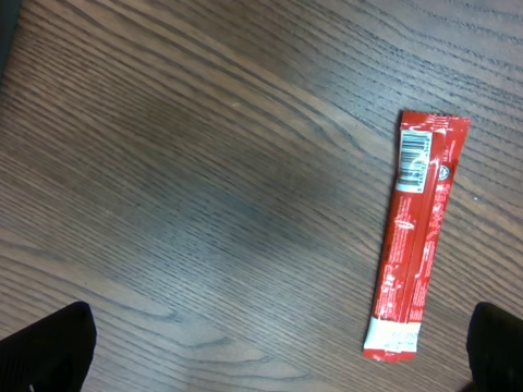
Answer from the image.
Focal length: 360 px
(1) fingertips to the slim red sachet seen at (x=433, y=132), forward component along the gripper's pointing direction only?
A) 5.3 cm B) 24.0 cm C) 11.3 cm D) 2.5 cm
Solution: C
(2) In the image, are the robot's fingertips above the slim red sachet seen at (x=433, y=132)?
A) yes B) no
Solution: B
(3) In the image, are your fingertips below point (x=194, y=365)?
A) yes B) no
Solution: B
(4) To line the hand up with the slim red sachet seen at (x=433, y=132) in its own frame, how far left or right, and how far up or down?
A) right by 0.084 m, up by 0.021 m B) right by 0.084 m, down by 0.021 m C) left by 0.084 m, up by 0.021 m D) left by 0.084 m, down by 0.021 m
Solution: A
